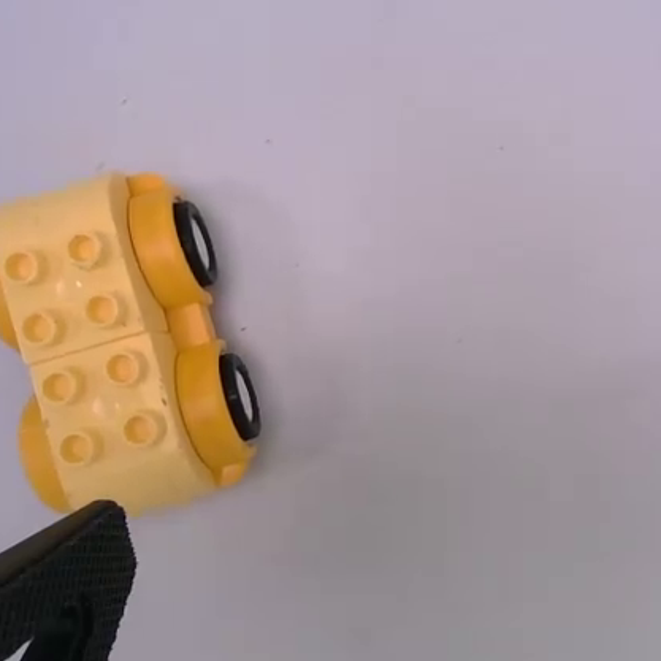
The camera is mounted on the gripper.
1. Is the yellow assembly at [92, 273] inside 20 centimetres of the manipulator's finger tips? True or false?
true
